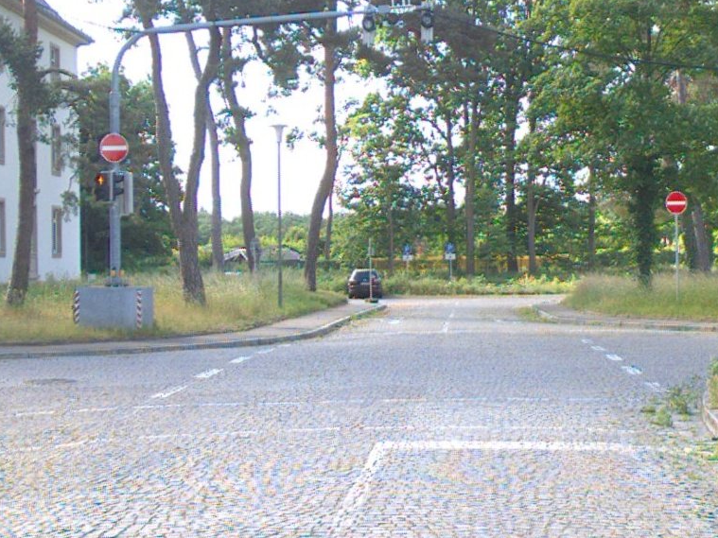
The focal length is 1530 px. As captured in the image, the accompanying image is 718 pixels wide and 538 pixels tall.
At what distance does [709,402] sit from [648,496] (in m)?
5.80

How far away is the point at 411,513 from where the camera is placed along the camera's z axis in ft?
30.9

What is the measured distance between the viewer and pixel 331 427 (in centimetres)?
1488

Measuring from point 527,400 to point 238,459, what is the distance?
5.52m

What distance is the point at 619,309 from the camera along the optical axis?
44.5 m

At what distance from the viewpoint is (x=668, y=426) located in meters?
14.8

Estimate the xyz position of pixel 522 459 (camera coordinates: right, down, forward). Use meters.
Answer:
(1.31, 1.45, 12.15)

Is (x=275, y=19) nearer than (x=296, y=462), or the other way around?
(x=296, y=462)

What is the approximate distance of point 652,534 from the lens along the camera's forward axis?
28.6 feet

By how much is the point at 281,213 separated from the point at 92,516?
3629 centimetres

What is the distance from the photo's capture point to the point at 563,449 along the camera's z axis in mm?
12801

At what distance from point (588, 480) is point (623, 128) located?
119ft

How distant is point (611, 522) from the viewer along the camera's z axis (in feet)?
29.9

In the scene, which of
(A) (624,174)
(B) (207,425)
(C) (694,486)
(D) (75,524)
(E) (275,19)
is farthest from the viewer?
(A) (624,174)

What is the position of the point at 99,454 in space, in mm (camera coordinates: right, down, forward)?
(-2273, 1563, 13749)

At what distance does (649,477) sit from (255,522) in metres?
3.34

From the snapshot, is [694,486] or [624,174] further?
[624,174]

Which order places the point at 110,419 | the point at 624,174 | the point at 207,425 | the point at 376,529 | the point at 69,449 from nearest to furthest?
the point at 376,529 → the point at 69,449 → the point at 207,425 → the point at 110,419 → the point at 624,174

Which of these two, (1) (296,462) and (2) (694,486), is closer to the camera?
(2) (694,486)

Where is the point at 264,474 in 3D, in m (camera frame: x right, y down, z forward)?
(-0.70, 1.46, 11.50)

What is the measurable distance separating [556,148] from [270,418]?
33.5m

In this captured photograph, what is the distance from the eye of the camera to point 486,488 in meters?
10.5

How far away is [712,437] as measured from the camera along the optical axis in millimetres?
13887
